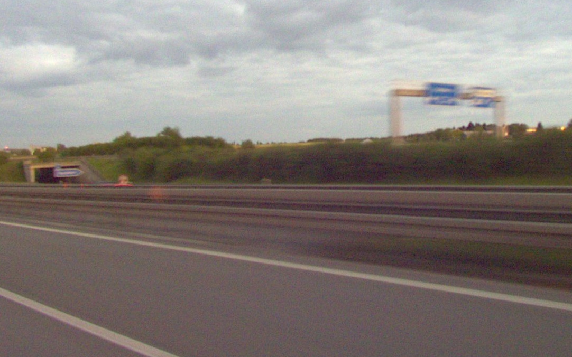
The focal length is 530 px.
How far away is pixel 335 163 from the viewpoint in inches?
1932

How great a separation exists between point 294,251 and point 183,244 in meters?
3.41

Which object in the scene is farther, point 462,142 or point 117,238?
point 462,142

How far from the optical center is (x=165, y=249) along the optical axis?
470 inches

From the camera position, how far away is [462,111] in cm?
5694

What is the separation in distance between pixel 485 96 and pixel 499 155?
83.8 feet

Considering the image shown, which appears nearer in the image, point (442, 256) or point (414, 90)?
point (442, 256)

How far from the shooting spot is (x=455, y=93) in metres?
57.8

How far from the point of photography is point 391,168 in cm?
4552

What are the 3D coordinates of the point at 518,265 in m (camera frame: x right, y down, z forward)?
(3.55, 1.30, 7.86)

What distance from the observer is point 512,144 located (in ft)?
125

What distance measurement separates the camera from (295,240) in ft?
41.4

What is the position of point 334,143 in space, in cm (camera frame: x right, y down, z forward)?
(479, -333, 5122)

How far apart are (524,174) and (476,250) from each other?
31.6m

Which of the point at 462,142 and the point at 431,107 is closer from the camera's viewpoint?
the point at 462,142

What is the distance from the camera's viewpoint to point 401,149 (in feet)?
165

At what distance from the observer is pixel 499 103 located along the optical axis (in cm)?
5974

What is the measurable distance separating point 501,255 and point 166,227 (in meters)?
10.9

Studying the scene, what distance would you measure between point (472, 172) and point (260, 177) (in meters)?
29.4

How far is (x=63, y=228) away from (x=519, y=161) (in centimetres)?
2928

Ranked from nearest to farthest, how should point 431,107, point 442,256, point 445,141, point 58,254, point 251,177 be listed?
point 442,256, point 58,254, point 445,141, point 431,107, point 251,177

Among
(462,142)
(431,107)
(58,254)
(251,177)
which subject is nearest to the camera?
(58,254)

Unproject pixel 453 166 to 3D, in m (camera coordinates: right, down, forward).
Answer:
(12.97, -0.93, 40.03)
